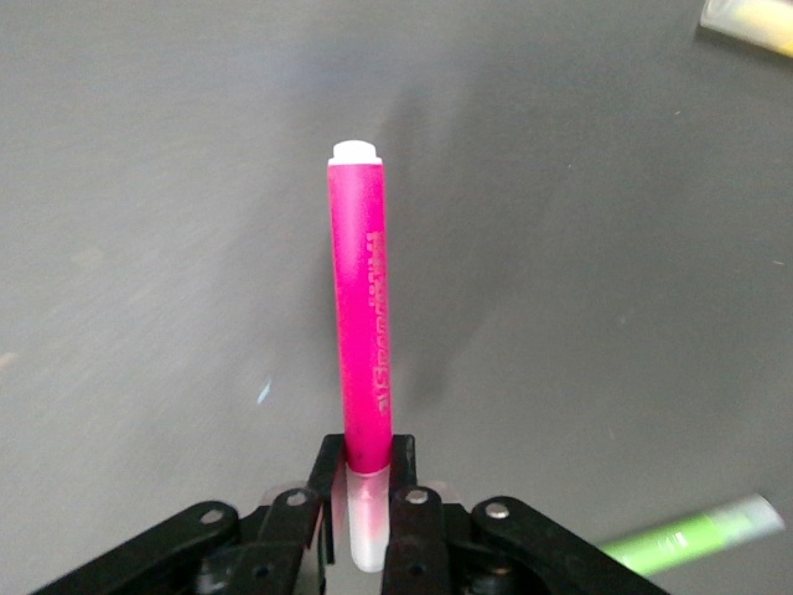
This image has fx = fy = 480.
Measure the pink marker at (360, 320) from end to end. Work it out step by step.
Real size ≈ 13.4 cm
Endpoints: (355, 140), (368, 570)
Size in pixels = sqrt((368 - 355)^2 + (570 - 140)^2) = 430 px
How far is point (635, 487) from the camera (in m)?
0.26
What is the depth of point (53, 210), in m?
0.18
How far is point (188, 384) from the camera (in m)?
0.20
